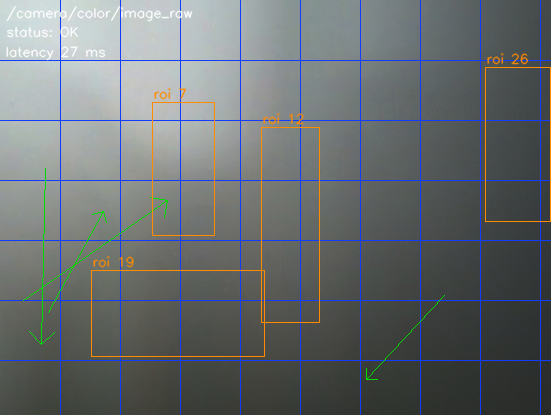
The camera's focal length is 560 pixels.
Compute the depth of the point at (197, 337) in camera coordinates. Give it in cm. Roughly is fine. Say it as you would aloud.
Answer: Nine centimetres.
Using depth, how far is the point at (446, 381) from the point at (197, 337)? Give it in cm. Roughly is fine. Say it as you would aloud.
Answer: Four centimetres.
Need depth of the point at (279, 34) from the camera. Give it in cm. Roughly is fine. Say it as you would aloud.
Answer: Nine centimetres.
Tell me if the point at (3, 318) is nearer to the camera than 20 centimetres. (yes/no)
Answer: Yes.
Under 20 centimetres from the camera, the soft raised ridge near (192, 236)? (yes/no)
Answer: Yes.
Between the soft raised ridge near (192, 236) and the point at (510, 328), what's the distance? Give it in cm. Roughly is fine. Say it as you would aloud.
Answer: Six centimetres.
